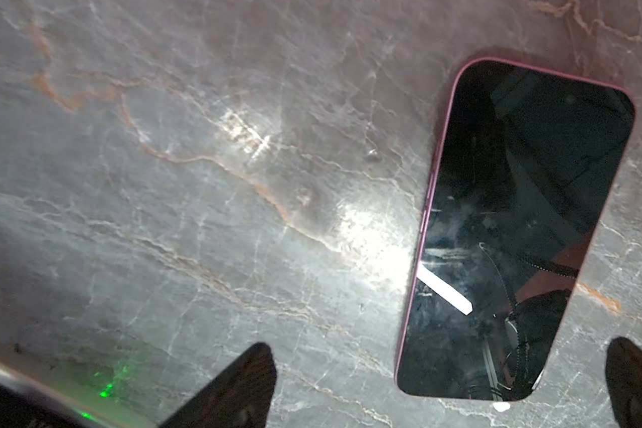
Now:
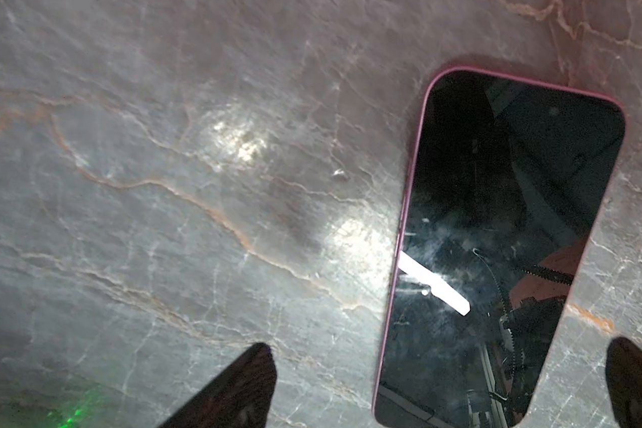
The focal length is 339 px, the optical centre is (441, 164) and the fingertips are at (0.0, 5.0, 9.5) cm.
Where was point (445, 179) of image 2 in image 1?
[469, 159]
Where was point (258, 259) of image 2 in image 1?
[296, 232]
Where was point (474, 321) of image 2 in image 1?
[491, 295]
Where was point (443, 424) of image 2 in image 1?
[459, 392]
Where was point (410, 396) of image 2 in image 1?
[431, 364]
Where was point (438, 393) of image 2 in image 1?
[456, 363]
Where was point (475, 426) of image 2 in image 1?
[489, 397]
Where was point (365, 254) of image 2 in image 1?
[392, 229]
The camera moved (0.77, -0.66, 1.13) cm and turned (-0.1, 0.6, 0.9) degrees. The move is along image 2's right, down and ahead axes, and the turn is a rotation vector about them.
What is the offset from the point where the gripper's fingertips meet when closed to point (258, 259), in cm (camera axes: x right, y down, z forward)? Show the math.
In image 1: (296, 232)
Lens distortion: small
With the camera's turn undone = (296, 232) rotated by (0.1, -0.6, -0.9) degrees = (293, 234)
Disparity in x = 293 - 258 = 35 px
Pixels from centre = 293 - 441 = -148 px
Depth = (focal length * move right - pixels from centre * move ahead) / disparity = (339 * 0.77 - (-148) * 1.13) / 35 = (261.03 - (-167.24)) / 35 = 428.27 / 35 = 12.2 cm
Right of the camera: about -6.6 cm
Down from the camera: about 3.2 cm
From the fingertips = (right, down, depth) - fingertips = (-6.6, 3.2, 12.2) - (0.0, 5.0, 9.5) = (-6.6, -1.8, 2.7) cm
Between the fingers? no
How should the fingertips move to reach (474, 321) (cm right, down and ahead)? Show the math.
In image 1: (491, 295)
Lens distortion: small
With the camera's turn undone = (491, 295) rotated by (0.1, -0.6, -0.9) degrees = (489, 293)
Disparity in y = 293 - 321 = -28 px
Pixels from centre = 293 - 164 = 129 px
Depth = (focal length * move down - pixels from centre * move ahead) / disparity = (339 * (-0.66) - 129 * 1.13) / (-28) = (-223.74 - 145.77) / (-28) = -369.51 / (-28) = 13.2 cm
Right of the camera: about 1.3 cm
Down from the camera: about 5.7 cm
From the fingertips = (right, down, depth) - fingertips = (1.3, 5.7, 13.2) - (0.0, 5.0, 9.5) = (1.3, 0.7, 3.7) cm
Between the fingers? no
